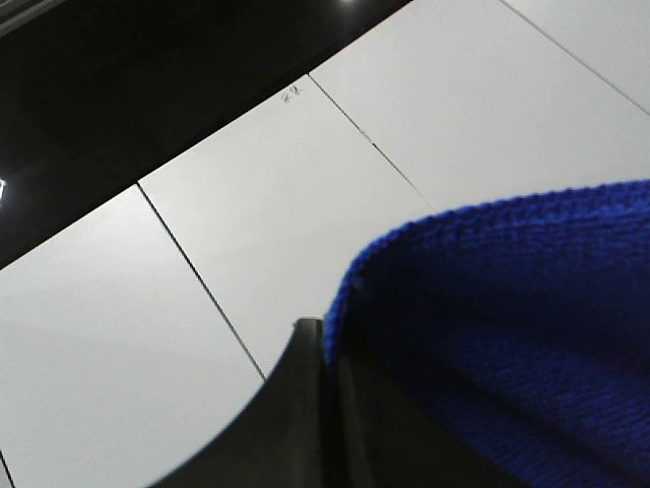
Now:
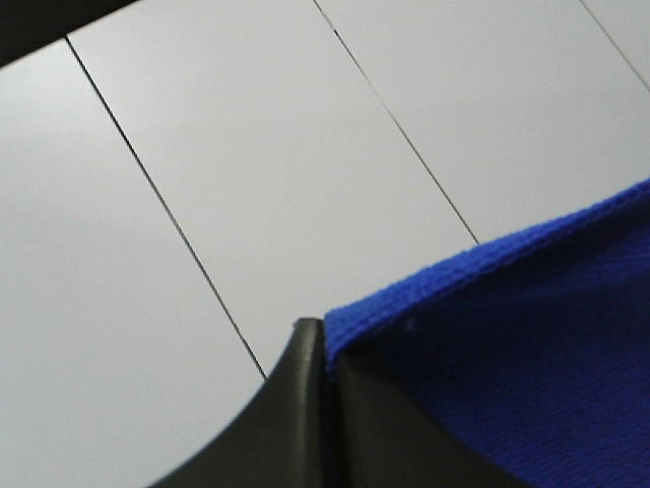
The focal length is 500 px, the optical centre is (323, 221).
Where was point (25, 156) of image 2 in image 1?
[104, 291]
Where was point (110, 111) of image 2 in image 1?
[177, 242]
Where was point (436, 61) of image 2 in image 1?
[474, 158]
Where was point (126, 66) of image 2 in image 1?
[190, 201]
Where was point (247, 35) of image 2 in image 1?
[294, 159]
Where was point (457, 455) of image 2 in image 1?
on the gripper
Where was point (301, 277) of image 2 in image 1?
hidden
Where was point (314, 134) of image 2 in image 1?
[365, 240]
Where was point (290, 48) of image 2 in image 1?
[334, 165]
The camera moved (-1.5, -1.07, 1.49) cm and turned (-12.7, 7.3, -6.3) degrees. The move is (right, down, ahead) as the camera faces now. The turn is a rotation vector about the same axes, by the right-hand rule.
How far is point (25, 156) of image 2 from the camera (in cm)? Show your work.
In image 1: (104, 291)
Lens distortion: small
Without the rotation = (104, 291) rotated by (12.7, -7.3, 6.3) degrees = (23, 151)
Parallax in y = 151 - 156 = -5 px, too small to triangulate
Estimated depth: about 74.1 cm
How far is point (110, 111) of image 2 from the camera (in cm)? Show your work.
In image 1: (177, 242)
Lens distortion: small
Without the rotation = (177, 242) rotated by (12.7, -7.3, 6.3) degrees = (106, 107)
Parallax in x = 106 - 110 = -4 px, too small to triangulate
Estimated depth: about 77.5 cm
